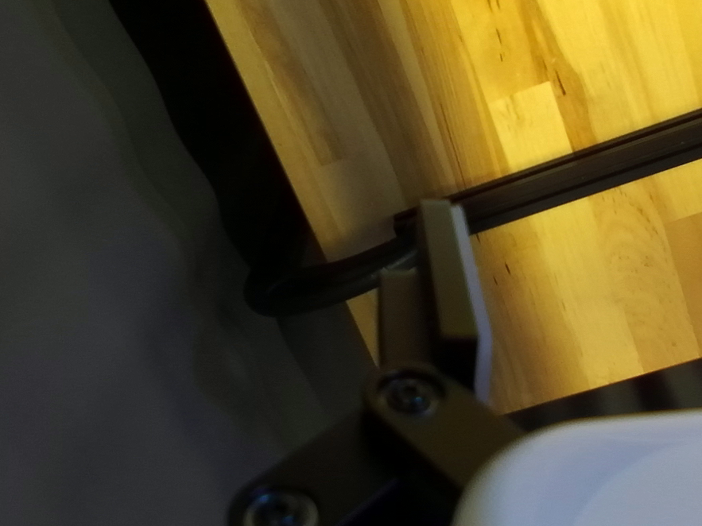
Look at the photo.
<question>What is the distance between the camera and the table near x=607, y=64?</question>
<answer>44.4cm</answer>
<question>What is the distance between the camera and the surface at x=63, y=2?</question>
<answer>51.4cm</answer>
<question>What is the distance between the camera and the surface at x=79, y=276?</question>
<answer>46.5cm</answer>
<question>What is the distance between the camera and the surface at x=106, y=235?</question>
<answer>49.4cm</answer>
<question>What is the distance between the camera and the surface at x=175, y=191?</question>
<answer>56.3cm</answer>
